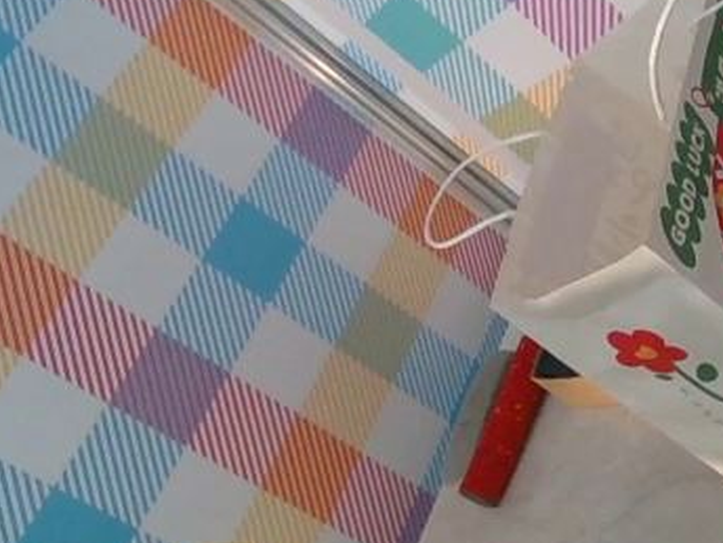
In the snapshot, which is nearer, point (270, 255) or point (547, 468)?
point (547, 468)

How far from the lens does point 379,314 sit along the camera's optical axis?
989 mm

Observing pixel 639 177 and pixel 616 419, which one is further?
pixel 616 419

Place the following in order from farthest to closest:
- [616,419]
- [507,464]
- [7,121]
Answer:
[7,121] → [507,464] → [616,419]

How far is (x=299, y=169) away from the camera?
0.983 meters

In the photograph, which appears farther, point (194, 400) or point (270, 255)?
point (270, 255)

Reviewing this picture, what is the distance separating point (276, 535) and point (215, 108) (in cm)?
46.8

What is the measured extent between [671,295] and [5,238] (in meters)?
0.671

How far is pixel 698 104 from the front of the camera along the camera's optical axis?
0.384 meters

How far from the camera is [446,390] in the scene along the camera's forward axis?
1012mm

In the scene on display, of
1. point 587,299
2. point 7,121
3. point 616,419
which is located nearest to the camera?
point 587,299

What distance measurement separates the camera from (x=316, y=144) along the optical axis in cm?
99.9

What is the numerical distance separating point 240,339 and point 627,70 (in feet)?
1.795

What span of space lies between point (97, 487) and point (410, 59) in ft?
1.839

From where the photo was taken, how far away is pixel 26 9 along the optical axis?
0.884 metres

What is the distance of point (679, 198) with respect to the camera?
352 mm

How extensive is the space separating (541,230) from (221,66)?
620 millimetres

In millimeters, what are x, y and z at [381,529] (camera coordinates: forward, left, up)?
(933, -24, -290)

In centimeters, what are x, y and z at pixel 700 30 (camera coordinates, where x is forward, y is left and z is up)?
(40.4, -17.4, 12.4)

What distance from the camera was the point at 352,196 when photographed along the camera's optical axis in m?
1.007

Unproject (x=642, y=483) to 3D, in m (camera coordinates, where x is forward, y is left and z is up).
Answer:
(0.640, -0.225, -0.170)

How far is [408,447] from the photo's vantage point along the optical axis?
970 millimetres

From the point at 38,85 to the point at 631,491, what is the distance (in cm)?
68.8
